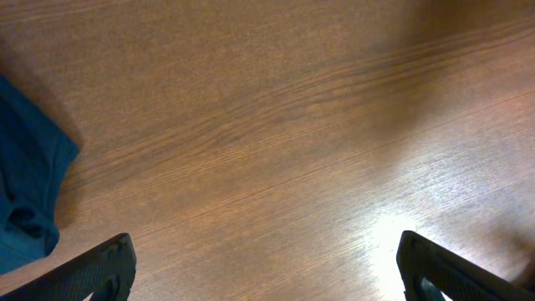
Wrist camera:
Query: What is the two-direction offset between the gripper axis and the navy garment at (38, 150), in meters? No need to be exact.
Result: 0.21 m left, 0.03 m down
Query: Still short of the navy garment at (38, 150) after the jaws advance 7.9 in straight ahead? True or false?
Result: false
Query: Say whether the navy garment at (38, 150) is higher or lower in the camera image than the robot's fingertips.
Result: higher
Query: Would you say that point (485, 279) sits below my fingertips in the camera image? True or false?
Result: true
